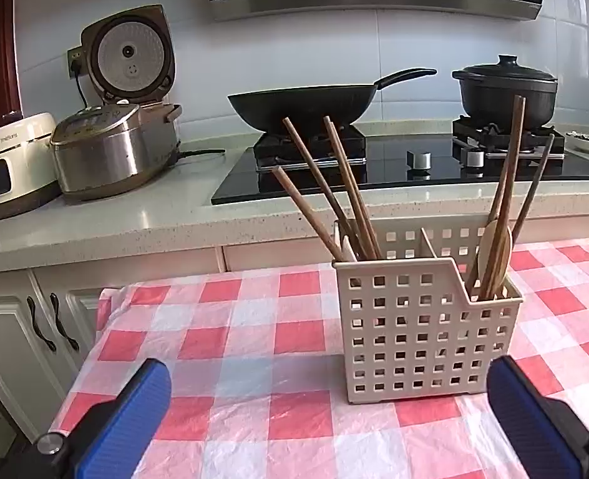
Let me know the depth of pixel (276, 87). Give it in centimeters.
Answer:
It's about 102.0 cm away.
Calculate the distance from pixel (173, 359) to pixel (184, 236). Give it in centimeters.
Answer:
I'd say 19.3 cm.
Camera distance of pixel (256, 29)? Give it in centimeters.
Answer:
It's about 95.1 cm away.
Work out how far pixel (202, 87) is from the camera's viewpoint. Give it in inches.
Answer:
40.1 in from the camera.
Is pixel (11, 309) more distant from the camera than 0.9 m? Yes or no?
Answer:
no
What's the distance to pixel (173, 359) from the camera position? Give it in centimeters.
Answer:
Estimated at 41.1 cm.
